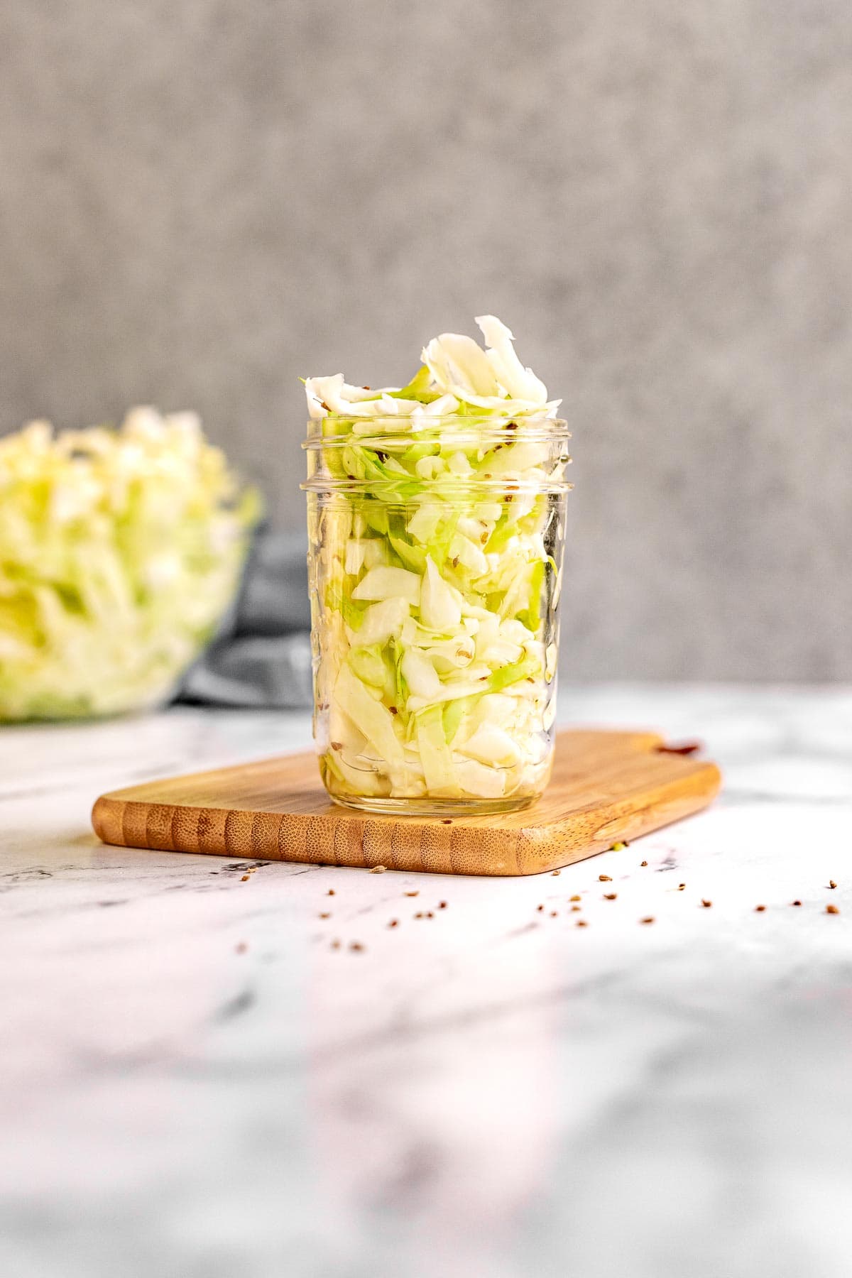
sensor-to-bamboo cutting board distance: 61.0 centimeters
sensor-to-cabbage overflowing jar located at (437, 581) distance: 60.1 centimeters
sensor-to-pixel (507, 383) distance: 61.2 centimeters
